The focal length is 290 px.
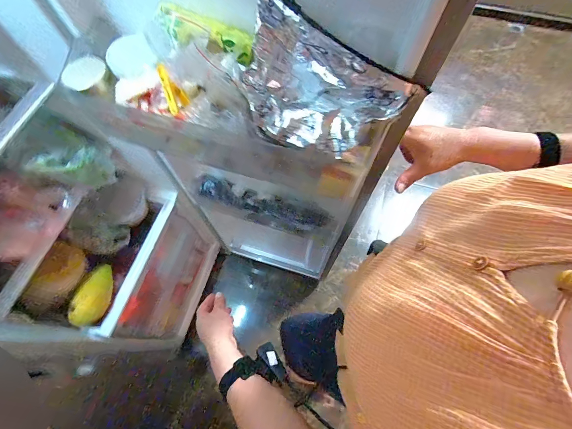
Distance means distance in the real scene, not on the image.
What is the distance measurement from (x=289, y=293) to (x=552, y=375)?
51.61 inches

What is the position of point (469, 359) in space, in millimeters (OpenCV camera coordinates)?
(117, 92, 185)

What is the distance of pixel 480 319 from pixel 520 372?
3.7 centimetres

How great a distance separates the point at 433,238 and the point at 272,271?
1.19 meters

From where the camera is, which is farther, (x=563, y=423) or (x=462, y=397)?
(x=462, y=397)

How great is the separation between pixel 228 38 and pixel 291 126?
118 mm

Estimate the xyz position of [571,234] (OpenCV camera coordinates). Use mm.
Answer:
(185, 13, 186)

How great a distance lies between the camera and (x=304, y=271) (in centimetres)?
126.6

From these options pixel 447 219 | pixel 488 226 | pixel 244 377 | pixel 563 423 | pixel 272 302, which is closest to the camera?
pixel 563 423

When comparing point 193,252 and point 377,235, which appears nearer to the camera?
point 193,252

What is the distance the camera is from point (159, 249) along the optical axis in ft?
3.87

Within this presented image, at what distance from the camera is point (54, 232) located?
0.65 meters

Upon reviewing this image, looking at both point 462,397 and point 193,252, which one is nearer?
point 462,397

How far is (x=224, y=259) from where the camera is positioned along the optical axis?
1.35 m

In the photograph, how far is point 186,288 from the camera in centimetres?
124.1

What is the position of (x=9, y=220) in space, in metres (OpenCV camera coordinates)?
(-0.552, 0.011, 0.596)

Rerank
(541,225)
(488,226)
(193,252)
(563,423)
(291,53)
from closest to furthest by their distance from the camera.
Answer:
(563,423)
(541,225)
(488,226)
(291,53)
(193,252)

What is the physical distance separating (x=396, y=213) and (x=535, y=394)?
135.8cm

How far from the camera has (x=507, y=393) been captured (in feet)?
0.53

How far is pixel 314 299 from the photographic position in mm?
1407

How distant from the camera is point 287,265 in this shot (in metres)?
1.28

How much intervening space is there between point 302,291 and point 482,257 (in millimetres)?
1245

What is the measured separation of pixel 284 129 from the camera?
0.33 meters
